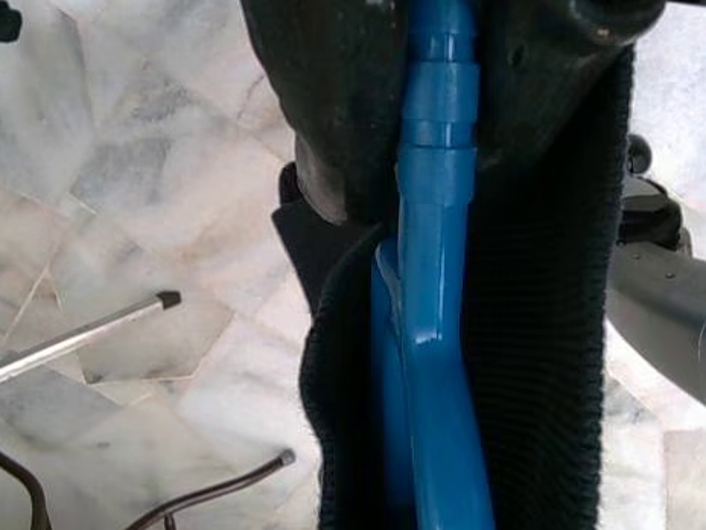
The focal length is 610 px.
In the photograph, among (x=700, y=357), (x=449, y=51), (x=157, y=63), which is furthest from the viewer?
(x=157, y=63)

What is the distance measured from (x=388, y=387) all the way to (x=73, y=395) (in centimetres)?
120.4

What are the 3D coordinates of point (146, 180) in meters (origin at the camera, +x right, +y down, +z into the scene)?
(-0.320, -0.132, 0.951)

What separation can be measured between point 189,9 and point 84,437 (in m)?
0.816

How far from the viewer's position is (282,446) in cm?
113.4

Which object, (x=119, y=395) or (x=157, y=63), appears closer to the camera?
(x=157, y=63)

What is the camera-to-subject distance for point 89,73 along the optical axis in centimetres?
89.6

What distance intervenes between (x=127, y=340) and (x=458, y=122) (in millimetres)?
1098

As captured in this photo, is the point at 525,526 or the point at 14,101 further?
the point at 14,101

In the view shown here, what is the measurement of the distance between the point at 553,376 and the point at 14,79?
40.74 inches

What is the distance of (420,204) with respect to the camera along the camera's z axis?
0.066 m

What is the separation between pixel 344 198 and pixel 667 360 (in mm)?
308

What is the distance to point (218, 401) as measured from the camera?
3.631ft

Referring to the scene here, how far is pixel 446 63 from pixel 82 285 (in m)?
1.087

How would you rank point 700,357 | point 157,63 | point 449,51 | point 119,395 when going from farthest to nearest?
point 119,395 > point 157,63 > point 700,357 > point 449,51

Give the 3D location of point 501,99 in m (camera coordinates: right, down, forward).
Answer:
(0.016, -0.018, 0.065)

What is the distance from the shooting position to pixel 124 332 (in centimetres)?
106.8

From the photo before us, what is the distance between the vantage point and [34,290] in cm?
106.1

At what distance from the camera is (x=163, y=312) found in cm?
104.2

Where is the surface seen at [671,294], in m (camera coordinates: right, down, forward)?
(0.179, 0.017, 0.332)

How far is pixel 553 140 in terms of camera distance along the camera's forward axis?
69mm

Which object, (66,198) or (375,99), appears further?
(66,198)

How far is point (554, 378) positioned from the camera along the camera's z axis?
0.237 ft
